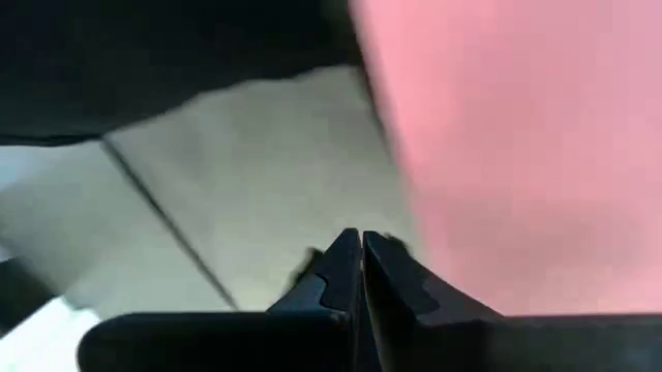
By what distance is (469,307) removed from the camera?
0.06 meters

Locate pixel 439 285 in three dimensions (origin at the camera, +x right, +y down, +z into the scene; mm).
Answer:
(22, 20, 69)

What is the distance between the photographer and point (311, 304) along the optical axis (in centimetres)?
6.0

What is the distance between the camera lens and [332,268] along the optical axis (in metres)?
0.08

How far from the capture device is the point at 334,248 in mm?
88

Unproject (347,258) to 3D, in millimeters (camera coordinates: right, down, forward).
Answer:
(4, 17, 81)

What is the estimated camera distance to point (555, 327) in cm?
3.5

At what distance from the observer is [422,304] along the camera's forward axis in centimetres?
6.2

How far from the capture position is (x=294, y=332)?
34mm

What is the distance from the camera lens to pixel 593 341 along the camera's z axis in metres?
0.04

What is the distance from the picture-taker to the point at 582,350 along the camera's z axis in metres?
0.04

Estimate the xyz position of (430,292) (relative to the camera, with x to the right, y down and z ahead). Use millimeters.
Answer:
(19, 21, 66)

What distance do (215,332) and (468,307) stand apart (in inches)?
1.80
